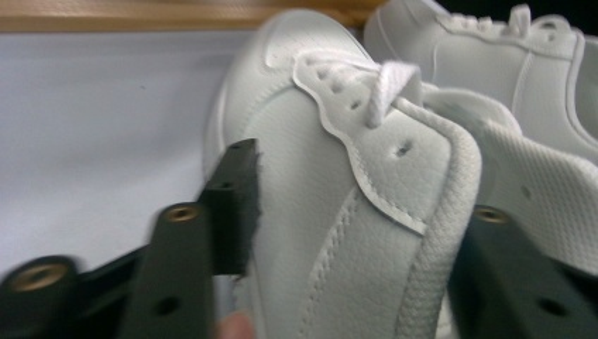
How far into the scene is the point at (272, 284), counting from the camera?
Answer: Around 9.0 cm
How far into the scene is the point at (363, 243), counting from the camera?
Answer: Around 7.7 cm
How far into the scene is the point at (186, 192), counting from the camera?
Answer: Around 15.1 cm
How far into the scene is the point at (258, 307), counting from the camera?
Answer: Around 9.1 cm
How far into the scene is the point at (113, 322), counting from the camera?
Answer: Around 6.3 cm
